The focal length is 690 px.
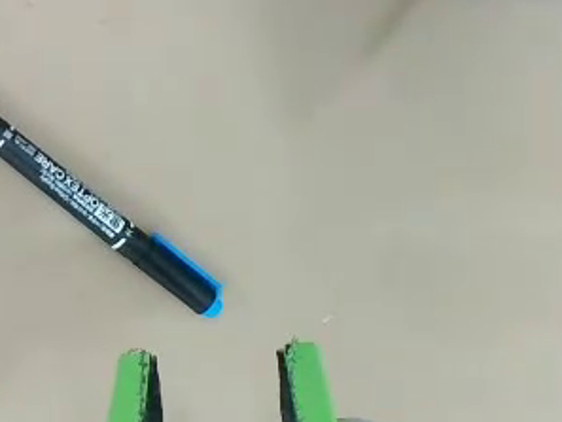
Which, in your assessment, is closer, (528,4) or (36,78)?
(36,78)

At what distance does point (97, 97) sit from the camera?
0.215m

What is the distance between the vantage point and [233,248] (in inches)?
9.84

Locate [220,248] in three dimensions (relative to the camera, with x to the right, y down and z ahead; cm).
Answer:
(-2.2, 1.4, 24.8)

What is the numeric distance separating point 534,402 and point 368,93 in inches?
8.02

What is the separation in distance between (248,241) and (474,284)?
0.113m

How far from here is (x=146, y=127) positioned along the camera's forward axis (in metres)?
0.225

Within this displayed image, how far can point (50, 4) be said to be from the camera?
200mm

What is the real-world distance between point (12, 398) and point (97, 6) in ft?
0.474

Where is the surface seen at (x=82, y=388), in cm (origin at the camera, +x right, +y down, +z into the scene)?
(-7.3, 6.7, 24.3)

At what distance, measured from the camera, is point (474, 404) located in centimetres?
32.7

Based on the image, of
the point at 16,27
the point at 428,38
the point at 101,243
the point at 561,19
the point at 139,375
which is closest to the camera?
the point at 139,375

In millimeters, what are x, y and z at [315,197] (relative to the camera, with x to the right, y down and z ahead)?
(13, -5, 257)

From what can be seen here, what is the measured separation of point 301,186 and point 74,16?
10.2cm

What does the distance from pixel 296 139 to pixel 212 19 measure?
53 mm

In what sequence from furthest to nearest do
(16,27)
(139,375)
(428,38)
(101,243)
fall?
1. (428,38)
2. (101,243)
3. (16,27)
4. (139,375)

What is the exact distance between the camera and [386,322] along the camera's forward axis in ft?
0.946

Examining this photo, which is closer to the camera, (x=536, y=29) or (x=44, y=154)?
(x=44, y=154)

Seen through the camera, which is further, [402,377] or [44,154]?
[402,377]

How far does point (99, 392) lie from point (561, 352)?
9.41 inches

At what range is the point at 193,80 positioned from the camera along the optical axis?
0.226 m

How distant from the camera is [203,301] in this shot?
24.2 centimetres

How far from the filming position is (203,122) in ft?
0.760
